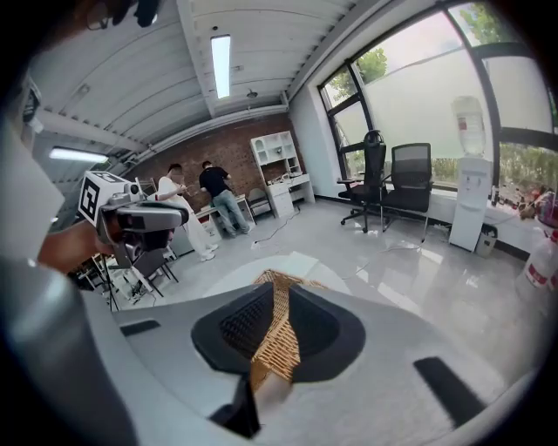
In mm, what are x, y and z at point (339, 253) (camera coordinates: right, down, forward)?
(654, 357, 1364)

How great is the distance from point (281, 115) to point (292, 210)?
257.0 cm

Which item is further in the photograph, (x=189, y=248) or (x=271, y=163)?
(x=271, y=163)

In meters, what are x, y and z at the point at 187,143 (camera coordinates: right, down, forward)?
(-2.245, -1.870, 2.514)

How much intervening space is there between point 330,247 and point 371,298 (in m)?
0.769

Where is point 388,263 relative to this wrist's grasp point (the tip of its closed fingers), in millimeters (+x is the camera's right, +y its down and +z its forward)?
(995, 338, 872)

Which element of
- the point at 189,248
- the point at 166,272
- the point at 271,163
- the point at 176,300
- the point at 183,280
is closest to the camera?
the point at 176,300

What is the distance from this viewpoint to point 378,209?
1.729m

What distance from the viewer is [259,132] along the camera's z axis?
295.4 centimetres

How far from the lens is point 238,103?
2.397 meters

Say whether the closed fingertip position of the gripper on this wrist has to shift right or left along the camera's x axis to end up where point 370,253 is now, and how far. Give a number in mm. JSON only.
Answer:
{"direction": "right", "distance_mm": 932}

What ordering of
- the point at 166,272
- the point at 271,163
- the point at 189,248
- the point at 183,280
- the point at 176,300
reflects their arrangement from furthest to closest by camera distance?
the point at 271,163 > the point at 189,248 > the point at 166,272 > the point at 183,280 > the point at 176,300

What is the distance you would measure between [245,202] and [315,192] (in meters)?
1.851

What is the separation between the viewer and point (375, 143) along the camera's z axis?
1.117 meters

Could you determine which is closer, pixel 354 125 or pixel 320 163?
pixel 354 125

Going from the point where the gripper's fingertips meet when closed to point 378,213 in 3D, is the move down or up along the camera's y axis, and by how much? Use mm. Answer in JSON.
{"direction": "up", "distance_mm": 160}

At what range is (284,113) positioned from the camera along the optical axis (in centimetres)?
296.1

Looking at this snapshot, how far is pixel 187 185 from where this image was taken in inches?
110.15

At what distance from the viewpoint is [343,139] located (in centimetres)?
229.5

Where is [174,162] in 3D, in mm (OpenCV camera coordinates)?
(-2556, -1418, 2542)

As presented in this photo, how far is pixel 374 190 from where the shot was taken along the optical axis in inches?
50.49

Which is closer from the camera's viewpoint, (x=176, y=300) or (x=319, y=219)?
(x=176, y=300)

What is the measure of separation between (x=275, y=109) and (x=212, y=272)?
3611 millimetres

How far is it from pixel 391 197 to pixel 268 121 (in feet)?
10.719

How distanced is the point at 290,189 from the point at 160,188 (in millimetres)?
2825

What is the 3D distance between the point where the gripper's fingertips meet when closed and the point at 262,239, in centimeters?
217.5

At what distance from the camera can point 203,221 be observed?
8.649ft
